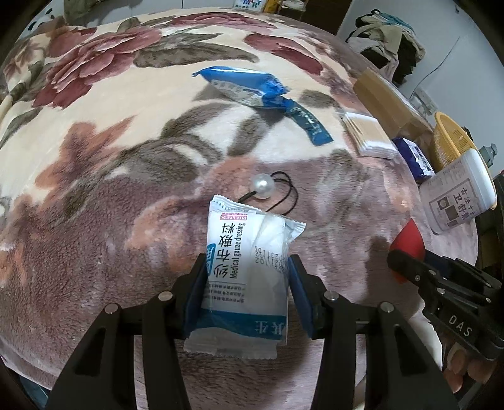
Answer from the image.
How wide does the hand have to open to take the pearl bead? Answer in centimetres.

Just about 2.2 centimeters.

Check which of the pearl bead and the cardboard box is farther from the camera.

Probably the cardboard box.

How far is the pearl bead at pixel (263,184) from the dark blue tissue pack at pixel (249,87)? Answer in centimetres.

My estimate is 11.8 centimeters.

